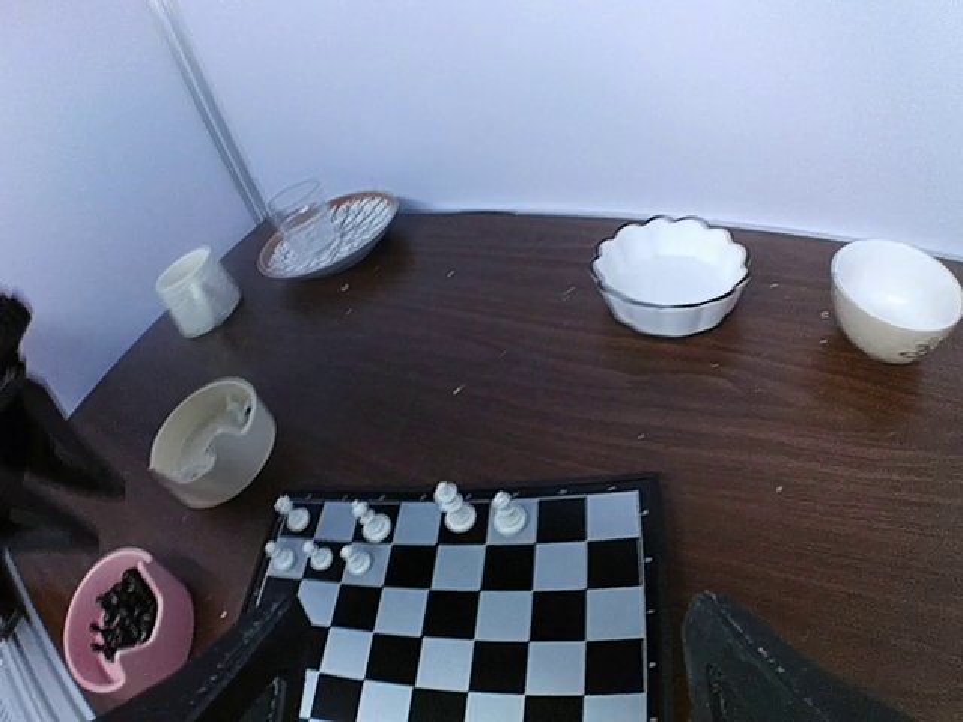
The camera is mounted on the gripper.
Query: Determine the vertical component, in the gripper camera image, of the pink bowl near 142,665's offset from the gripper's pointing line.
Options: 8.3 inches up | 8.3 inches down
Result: 8.3 inches down
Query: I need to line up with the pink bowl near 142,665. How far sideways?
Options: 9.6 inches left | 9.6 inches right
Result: 9.6 inches left
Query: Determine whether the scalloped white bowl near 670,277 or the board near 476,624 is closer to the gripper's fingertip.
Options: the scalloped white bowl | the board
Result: the board
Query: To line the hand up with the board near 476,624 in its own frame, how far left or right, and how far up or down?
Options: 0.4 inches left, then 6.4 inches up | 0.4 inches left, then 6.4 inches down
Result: 0.4 inches left, then 6.4 inches down
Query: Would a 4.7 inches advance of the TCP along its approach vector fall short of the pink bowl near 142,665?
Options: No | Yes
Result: No
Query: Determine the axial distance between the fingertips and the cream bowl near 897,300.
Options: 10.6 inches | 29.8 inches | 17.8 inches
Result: 10.6 inches
